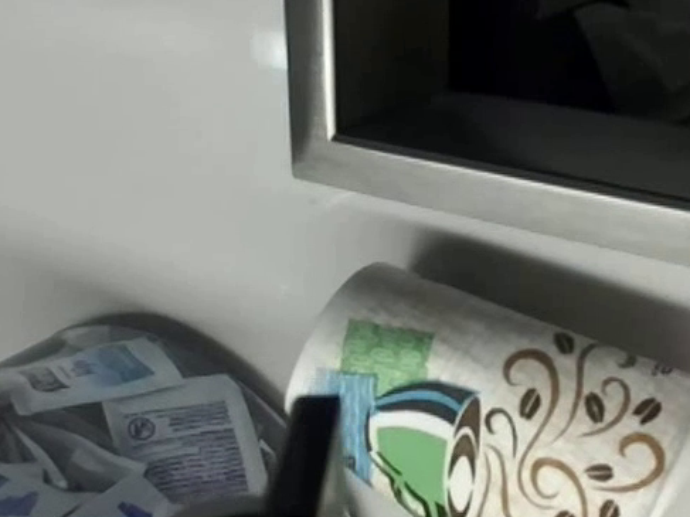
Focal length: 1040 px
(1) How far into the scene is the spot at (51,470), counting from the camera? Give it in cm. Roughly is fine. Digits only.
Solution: 35
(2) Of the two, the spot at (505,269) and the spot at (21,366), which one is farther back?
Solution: spot at (21,366)
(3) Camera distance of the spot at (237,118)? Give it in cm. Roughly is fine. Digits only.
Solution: 38
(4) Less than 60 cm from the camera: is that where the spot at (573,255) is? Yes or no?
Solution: yes
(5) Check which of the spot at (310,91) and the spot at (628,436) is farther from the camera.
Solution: spot at (310,91)
